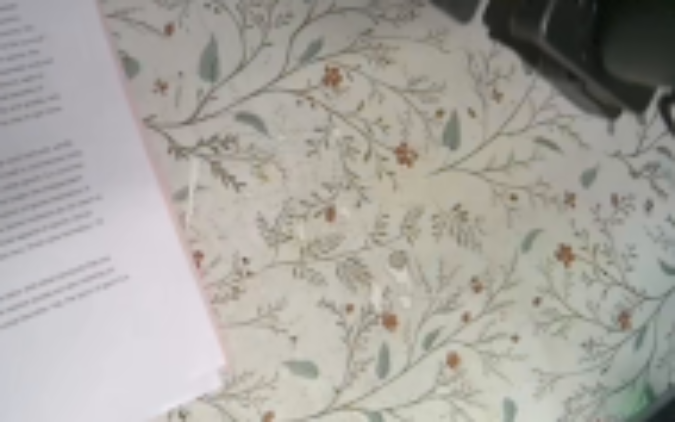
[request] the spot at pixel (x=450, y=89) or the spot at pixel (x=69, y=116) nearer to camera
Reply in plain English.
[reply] The spot at pixel (x=69, y=116), by the look of it.
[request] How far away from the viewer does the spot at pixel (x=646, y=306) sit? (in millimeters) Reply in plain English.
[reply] About 536mm from the camera.
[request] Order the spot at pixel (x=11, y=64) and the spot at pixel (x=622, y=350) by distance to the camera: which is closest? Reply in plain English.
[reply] Should be the spot at pixel (x=11, y=64).
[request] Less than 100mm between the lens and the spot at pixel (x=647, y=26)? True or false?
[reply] false
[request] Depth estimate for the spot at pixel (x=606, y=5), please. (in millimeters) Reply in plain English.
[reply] About 222mm.
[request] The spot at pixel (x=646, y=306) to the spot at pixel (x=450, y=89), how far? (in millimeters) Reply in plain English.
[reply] I get 251mm.
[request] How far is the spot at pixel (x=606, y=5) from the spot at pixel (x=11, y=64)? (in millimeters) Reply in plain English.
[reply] I'd say 290mm.
